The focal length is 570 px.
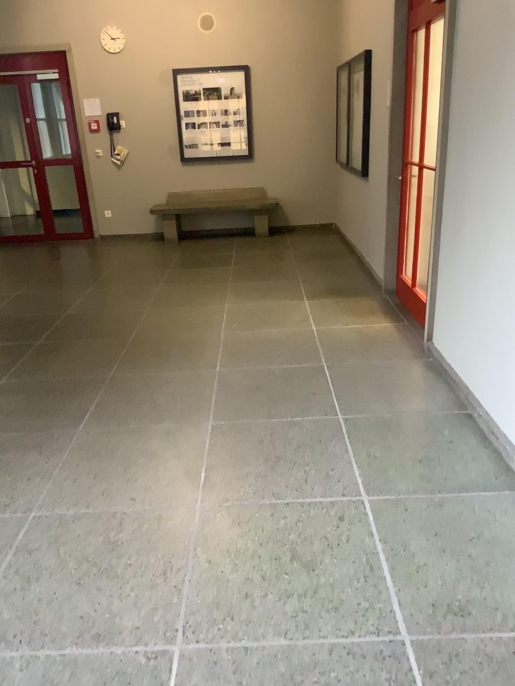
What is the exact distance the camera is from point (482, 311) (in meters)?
2.78

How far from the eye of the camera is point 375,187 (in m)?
4.85

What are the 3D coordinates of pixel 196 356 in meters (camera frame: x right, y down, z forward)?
(-0.41, 0.14, 3.84)

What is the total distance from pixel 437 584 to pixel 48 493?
5.35ft

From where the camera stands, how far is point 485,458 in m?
2.56

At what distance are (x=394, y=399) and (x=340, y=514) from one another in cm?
104

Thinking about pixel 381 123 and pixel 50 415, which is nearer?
pixel 50 415

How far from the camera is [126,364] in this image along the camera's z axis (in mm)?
3771

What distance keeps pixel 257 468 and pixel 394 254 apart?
7.86 feet

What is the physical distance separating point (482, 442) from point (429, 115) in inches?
74.8

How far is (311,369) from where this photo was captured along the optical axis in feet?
11.7

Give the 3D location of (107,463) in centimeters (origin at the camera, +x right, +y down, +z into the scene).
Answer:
(-70, 60, 268)

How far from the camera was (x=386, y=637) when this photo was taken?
171 cm

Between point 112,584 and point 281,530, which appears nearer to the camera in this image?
point 112,584

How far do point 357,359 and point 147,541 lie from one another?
76.6 inches

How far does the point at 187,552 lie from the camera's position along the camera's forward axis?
2.10 metres

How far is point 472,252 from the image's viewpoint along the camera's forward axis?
2895 mm

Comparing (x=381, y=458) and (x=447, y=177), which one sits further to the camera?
(x=447, y=177)

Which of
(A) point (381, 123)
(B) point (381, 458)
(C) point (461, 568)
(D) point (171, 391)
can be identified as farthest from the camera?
(A) point (381, 123)

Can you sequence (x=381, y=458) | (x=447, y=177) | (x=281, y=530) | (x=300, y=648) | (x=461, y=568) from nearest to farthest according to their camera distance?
(x=300, y=648)
(x=461, y=568)
(x=281, y=530)
(x=381, y=458)
(x=447, y=177)

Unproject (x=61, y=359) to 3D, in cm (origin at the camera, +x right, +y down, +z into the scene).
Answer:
(-134, 16, 392)

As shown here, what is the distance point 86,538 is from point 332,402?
1.50 m

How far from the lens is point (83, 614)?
186 centimetres
